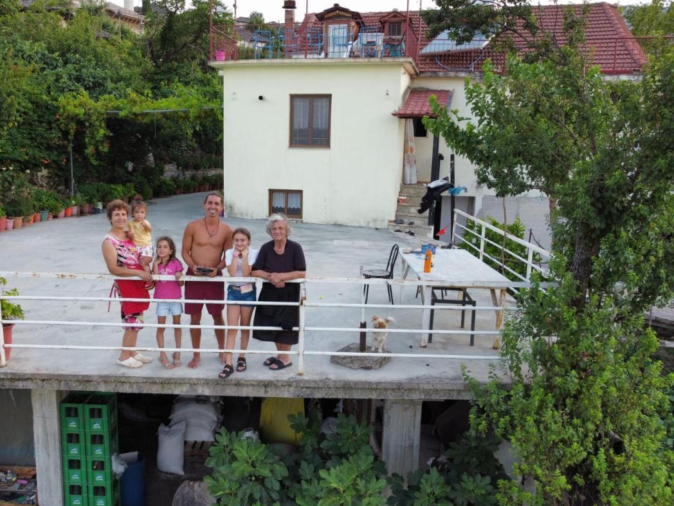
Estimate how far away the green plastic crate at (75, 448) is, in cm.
581.2
